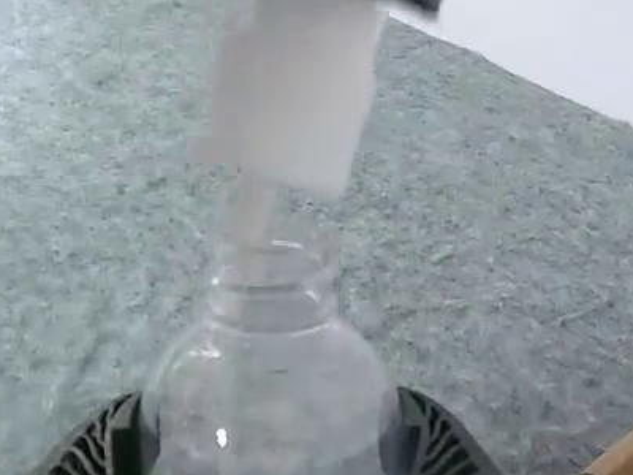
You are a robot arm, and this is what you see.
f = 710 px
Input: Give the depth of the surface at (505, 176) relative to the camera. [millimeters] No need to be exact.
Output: 450
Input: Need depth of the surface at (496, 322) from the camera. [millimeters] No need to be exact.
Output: 351
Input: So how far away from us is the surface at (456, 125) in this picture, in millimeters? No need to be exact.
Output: 485
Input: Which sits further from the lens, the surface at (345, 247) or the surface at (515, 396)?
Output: surface at (345, 247)
